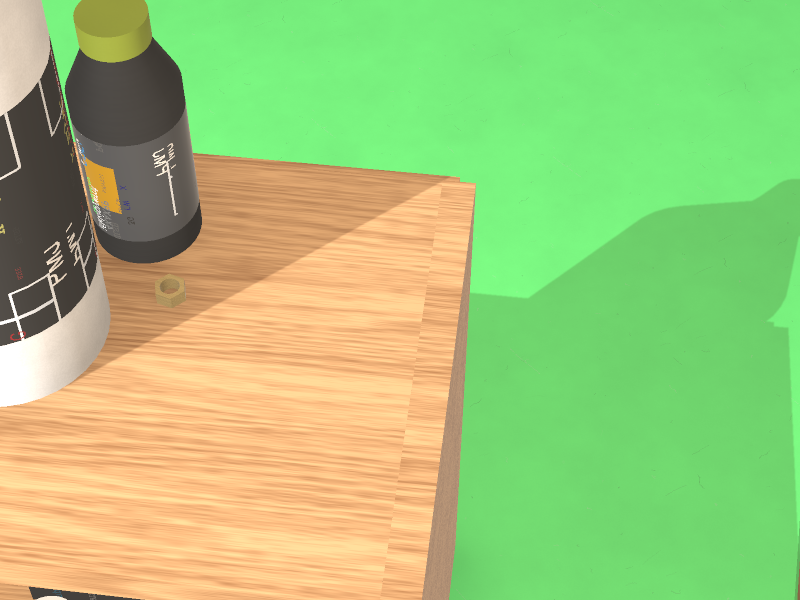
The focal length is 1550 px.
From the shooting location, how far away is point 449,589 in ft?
3.130

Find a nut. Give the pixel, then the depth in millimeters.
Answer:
(169,284), 691 millimeters

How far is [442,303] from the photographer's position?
687mm

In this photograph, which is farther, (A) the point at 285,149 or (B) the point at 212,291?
(A) the point at 285,149

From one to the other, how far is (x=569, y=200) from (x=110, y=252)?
547mm

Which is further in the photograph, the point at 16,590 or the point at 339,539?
the point at 16,590

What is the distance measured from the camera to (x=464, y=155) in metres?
1.213

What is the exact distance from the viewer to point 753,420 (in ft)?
3.449

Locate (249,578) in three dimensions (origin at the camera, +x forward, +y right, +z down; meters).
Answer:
(0.599, -0.058, 0.108)

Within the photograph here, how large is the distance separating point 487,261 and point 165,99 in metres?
0.530

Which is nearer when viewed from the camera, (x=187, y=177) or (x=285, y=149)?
(x=187, y=177)

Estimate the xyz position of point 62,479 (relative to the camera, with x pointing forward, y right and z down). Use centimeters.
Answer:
(62.8, -13.7, 7.3)

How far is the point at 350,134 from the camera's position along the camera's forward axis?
122.8 centimetres

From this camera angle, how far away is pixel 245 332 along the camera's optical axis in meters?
0.677

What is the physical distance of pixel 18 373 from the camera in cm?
63.7

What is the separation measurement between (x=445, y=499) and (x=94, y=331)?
190 millimetres

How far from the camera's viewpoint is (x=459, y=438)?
861mm

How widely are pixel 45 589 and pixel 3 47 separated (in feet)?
1.608
